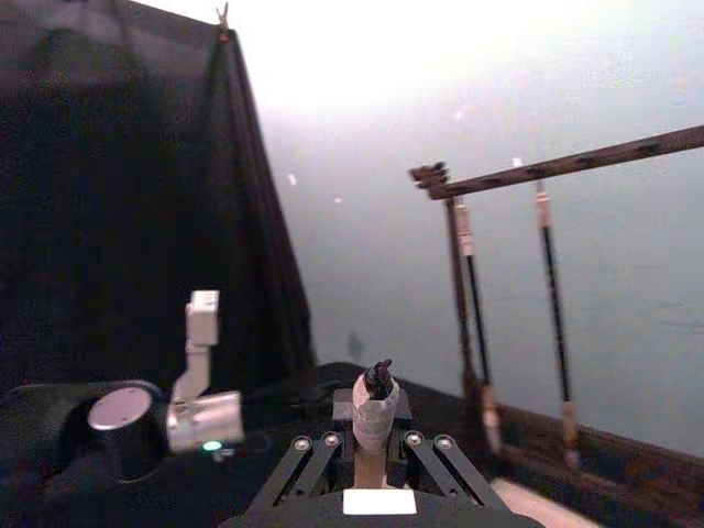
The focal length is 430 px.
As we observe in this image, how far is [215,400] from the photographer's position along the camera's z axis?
0.468 metres

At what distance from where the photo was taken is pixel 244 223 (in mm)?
1094

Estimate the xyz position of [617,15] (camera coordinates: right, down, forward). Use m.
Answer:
(0.267, -0.248, 0.427)

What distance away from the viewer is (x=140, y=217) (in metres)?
0.939

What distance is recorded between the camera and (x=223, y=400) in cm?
46.8

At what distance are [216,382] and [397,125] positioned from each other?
0.710m

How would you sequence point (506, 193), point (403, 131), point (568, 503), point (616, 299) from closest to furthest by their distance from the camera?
point (568, 503) < point (616, 299) < point (506, 193) < point (403, 131)

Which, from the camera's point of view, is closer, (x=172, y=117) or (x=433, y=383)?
(x=433, y=383)

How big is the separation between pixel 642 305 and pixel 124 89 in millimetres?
1029

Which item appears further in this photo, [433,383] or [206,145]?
[206,145]

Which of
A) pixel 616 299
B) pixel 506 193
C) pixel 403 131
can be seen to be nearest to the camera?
pixel 616 299

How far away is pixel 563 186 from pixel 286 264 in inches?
29.35

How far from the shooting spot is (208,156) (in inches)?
41.20

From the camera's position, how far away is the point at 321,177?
940 millimetres

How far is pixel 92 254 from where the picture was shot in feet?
2.877

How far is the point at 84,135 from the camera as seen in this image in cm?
88.4

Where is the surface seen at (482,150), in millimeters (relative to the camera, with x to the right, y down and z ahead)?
(182, -156, 590)

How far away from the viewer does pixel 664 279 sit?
0.442m

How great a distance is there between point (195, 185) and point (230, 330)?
35.7 centimetres

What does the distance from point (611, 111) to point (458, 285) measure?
242mm

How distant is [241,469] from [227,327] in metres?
0.459

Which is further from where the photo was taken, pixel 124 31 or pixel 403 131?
pixel 124 31

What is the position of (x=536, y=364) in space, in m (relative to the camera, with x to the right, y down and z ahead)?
(0.257, 0.138, 0.593)
